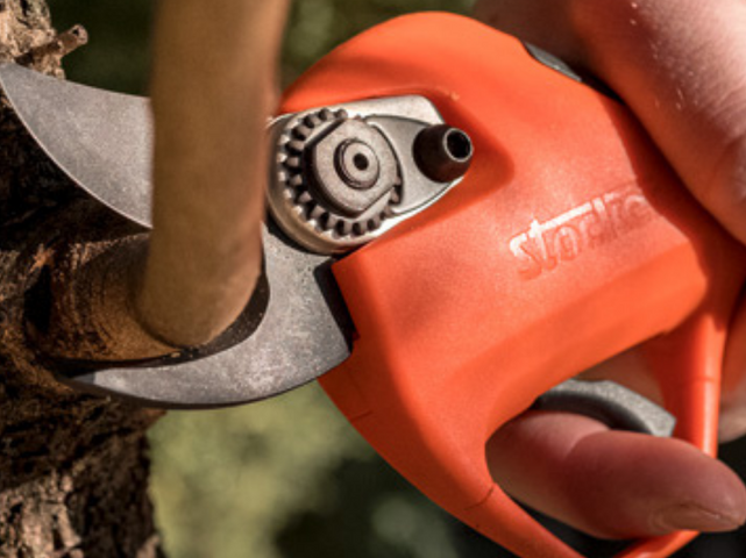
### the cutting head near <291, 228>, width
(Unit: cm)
That'd be about 5.4 centimeters.

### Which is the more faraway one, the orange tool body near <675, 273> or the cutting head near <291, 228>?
Farther: the orange tool body

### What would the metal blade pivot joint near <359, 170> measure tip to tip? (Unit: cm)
around 3.9 centimeters

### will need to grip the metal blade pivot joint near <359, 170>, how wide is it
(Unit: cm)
I'd put it at 2.4 centimeters.

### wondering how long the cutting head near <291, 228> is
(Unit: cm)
I'd guess 7.9 centimeters.

